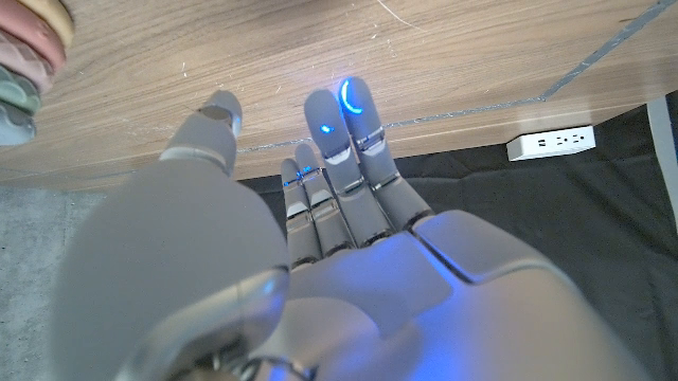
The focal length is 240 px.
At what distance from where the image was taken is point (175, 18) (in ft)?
0.584

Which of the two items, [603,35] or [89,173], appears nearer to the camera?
[603,35]

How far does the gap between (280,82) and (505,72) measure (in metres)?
0.269

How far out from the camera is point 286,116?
0.356m

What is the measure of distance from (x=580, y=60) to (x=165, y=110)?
1.666ft

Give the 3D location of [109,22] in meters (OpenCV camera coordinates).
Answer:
(-0.168, -0.119, 0.177)

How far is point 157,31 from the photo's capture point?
0.617ft

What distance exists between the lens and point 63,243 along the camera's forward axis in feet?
2.429

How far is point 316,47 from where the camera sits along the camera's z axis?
219 mm

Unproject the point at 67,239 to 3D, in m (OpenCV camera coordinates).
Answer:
(-0.845, 0.126, 0.751)

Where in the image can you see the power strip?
(549, 142)

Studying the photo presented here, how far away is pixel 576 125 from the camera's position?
0.511 m

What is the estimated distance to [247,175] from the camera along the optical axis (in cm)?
71.8

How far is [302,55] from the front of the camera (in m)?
0.229

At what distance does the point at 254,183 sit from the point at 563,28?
2.416 feet

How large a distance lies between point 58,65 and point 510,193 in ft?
2.531

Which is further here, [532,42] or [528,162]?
[528,162]

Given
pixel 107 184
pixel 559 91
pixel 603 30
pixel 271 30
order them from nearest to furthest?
pixel 271 30 → pixel 603 30 → pixel 559 91 → pixel 107 184
